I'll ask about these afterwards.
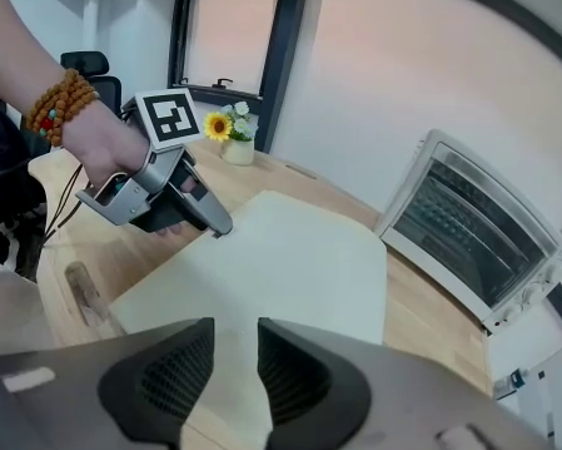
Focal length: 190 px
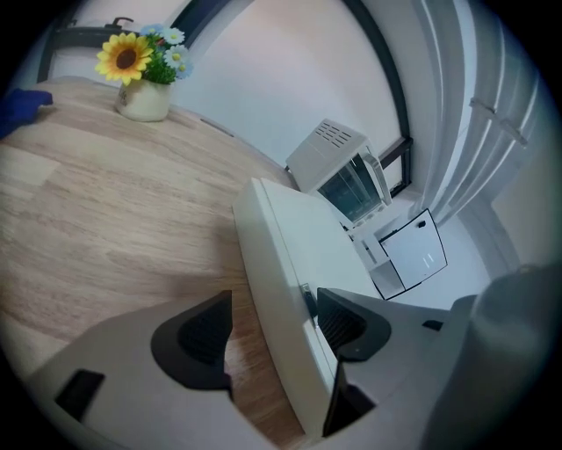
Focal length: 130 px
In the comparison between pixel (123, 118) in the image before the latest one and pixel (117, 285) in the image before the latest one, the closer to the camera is pixel (123, 118) in the image before the latest one.
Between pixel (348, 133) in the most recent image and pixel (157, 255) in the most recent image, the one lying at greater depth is pixel (348, 133) in the most recent image.
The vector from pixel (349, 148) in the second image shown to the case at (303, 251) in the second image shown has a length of 348 millimeters.
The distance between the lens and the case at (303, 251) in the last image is 121 millimeters.
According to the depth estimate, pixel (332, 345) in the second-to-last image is 77 millimeters from the camera.
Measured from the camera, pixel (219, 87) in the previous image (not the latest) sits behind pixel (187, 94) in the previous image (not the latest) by 857 millimeters.
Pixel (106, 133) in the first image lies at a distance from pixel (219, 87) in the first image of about 1239 millimeters.
